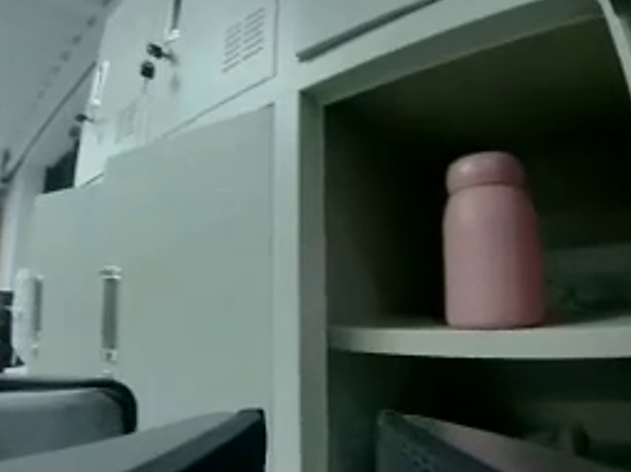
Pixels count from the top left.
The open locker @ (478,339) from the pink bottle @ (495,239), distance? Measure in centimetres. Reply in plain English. Measured point to point, the open locker @ (478,339) and the pink bottle @ (495,239) are 7.4cm apart.
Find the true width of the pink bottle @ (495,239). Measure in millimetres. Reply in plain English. The breadth of the pink bottle @ (495,239) is about 74mm.
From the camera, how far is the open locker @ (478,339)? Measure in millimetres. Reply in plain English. The distance from the camera to the open locker @ (478,339) is 253mm.
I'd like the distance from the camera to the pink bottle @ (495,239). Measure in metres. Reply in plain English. The pink bottle @ (495,239) sits 0.261m from the camera.
